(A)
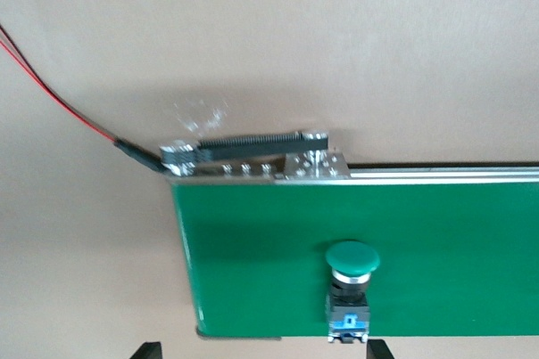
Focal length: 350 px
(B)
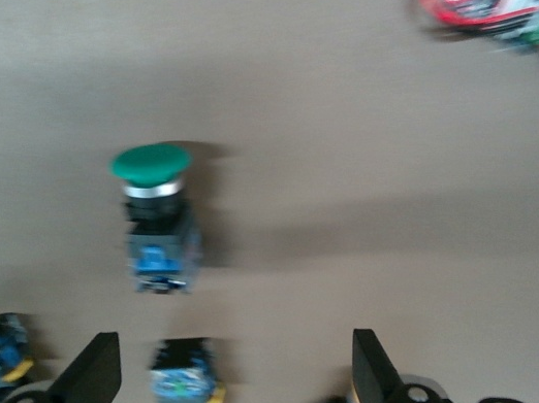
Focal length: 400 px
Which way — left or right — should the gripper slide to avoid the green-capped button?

Right.

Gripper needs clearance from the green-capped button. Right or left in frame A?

Left.

